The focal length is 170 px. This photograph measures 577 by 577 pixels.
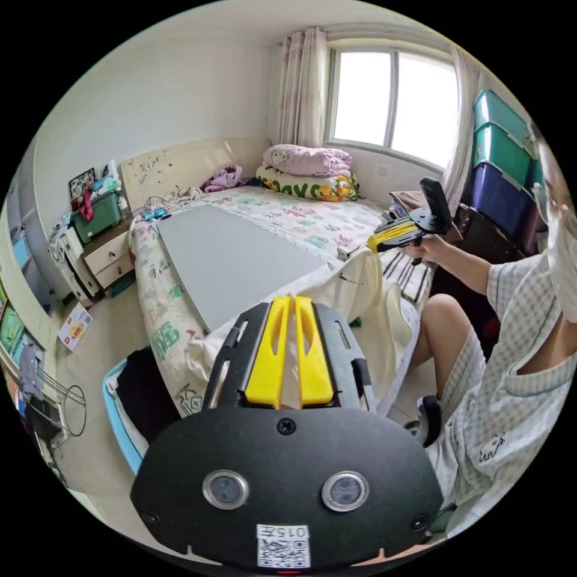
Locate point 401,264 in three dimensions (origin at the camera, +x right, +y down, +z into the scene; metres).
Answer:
(0.556, -0.146, 0.730)

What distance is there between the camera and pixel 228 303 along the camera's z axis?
52.8cm

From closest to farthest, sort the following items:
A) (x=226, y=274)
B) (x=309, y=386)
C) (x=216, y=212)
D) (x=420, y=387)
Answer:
(x=309, y=386) < (x=226, y=274) < (x=420, y=387) < (x=216, y=212)

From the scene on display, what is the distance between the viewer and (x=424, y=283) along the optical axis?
633 millimetres

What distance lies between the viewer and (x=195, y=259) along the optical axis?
2.309 ft

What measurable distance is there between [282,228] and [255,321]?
956mm

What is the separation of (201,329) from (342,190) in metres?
1.74

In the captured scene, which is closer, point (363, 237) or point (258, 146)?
point (363, 237)

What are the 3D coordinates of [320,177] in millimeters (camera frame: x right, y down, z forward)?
(287, -1135, 1413)

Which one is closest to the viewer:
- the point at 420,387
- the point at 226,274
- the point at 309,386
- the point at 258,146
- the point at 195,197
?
the point at 309,386

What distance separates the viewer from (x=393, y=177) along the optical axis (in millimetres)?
1456

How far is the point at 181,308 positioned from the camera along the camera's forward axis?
515mm

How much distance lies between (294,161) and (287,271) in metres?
1.53

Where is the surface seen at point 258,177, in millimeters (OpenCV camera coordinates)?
(-407, -1467, 1823)

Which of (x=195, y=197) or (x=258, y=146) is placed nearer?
(x=195, y=197)

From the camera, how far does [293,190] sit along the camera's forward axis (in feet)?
5.21

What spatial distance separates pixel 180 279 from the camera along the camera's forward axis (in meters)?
0.63

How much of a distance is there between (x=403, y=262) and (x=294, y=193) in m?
1.35

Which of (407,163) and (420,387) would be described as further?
(407,163)

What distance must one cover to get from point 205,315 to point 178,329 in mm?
101

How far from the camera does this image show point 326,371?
2.77 inches

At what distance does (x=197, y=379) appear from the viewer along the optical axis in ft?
1.18

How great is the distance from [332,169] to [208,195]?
141.6 centimetres
